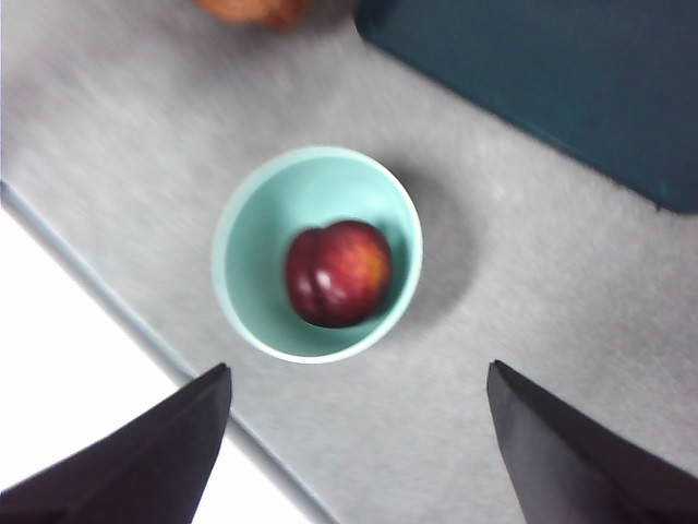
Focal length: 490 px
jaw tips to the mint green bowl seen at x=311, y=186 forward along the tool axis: 20.7 centimeters
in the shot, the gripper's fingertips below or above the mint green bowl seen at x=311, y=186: below
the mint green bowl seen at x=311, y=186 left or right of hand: left
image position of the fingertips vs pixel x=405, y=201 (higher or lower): lower
